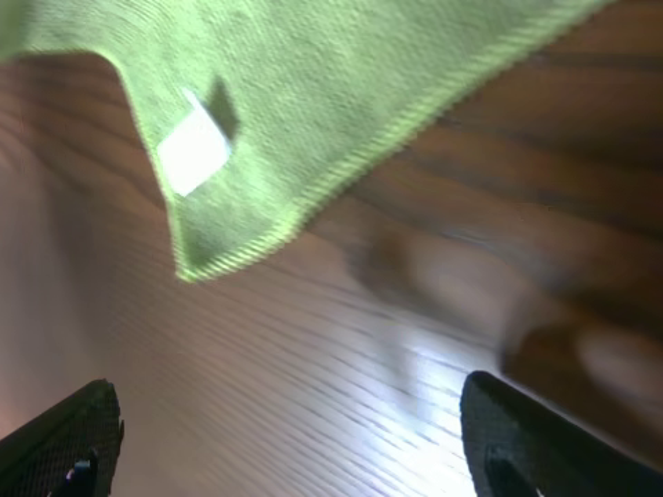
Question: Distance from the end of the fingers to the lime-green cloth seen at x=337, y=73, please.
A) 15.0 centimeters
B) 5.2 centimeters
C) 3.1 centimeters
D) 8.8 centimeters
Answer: D)

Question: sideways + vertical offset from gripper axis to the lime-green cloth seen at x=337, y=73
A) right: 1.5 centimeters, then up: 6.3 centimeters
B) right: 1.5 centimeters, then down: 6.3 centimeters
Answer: A)

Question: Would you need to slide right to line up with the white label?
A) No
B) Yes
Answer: A)

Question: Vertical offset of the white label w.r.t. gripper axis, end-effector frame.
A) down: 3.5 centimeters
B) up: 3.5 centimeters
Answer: B)

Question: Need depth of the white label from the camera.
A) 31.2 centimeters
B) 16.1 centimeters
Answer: B)

